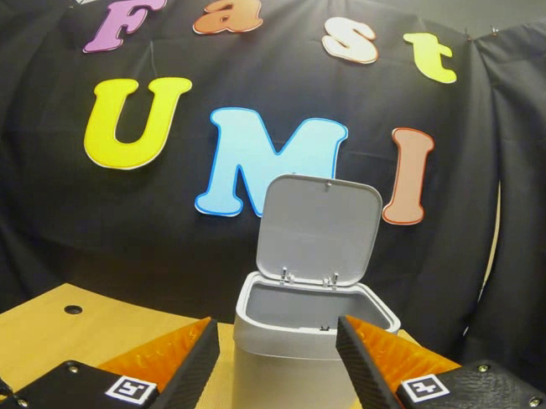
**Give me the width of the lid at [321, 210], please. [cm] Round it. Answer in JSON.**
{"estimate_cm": 19}

